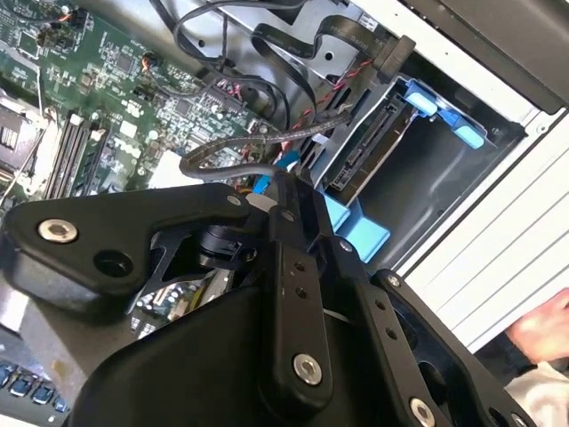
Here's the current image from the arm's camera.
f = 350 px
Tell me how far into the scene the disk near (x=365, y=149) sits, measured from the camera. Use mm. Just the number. 194
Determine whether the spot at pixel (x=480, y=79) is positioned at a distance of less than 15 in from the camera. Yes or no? yes
